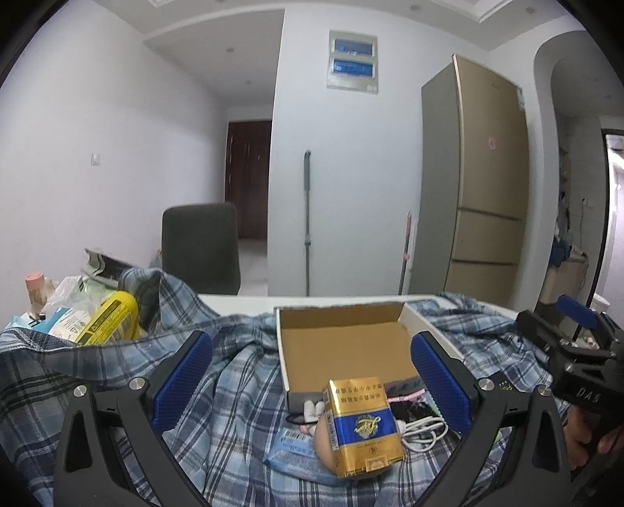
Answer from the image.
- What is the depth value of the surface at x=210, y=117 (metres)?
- 2.8 m
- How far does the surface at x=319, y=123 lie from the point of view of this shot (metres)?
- 1.3 m
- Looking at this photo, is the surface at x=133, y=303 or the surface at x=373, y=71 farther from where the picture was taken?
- The surface at x=373, y=71
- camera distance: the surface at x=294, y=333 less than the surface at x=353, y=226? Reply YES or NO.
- YES
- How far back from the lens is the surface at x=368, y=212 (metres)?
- 1.4 m
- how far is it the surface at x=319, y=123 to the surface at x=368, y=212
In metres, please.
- 0.6 m
